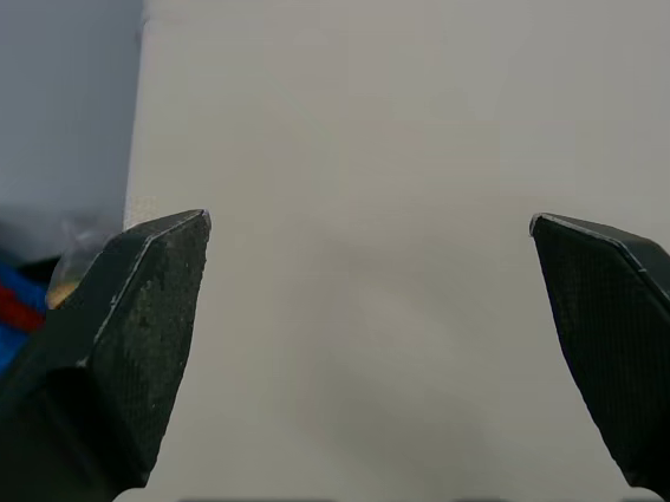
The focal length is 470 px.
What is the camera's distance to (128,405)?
0.06 meters

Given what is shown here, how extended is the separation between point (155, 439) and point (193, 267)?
3.3 centimetres

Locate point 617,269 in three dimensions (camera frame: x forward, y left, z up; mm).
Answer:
(69, -44, -3)

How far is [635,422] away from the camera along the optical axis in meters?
0.07

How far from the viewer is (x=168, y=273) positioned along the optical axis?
77mm

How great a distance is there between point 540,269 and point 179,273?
0.08 metres

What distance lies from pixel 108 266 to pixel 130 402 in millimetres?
20

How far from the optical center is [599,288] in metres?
0.07

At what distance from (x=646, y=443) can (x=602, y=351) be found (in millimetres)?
15

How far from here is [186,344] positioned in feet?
0.28

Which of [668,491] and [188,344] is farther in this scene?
[188,344]

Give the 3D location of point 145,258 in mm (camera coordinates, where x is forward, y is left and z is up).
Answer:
(69, 28, -1)

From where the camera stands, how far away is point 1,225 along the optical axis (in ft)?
3.02

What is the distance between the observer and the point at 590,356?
76 millimetres

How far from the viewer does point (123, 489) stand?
0.07 meters

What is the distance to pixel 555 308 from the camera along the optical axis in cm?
8.8

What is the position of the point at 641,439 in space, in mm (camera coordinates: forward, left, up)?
(64, -44, -27)

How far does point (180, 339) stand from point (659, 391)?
0.07 m
